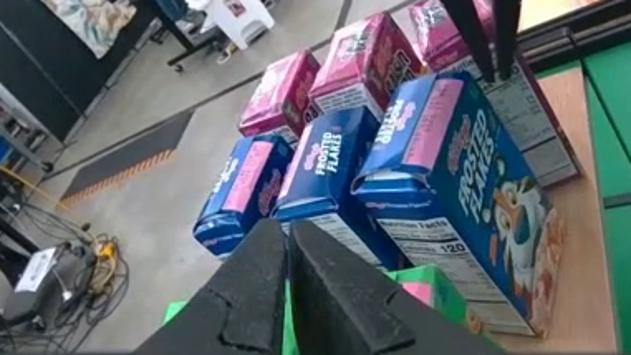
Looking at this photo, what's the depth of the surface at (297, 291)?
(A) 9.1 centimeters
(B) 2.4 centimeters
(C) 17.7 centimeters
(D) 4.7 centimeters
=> A
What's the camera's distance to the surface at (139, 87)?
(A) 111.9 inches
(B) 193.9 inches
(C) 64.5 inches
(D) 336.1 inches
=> B
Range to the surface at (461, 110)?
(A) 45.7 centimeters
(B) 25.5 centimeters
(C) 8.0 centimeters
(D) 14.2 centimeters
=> B
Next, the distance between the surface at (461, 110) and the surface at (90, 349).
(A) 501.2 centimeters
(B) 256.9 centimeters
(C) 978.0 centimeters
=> B
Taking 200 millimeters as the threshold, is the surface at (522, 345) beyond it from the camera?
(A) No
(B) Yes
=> B
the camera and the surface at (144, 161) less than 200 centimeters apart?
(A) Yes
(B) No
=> B
